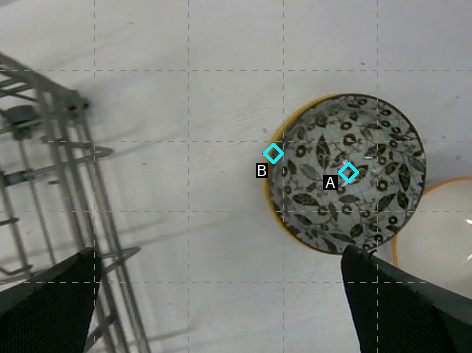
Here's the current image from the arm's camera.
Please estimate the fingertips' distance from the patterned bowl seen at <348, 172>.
20.8 cm, roughly.
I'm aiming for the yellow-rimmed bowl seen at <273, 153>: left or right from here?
Should be right.
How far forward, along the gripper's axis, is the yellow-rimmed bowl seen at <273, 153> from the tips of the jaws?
Around 15.0 cm to go.
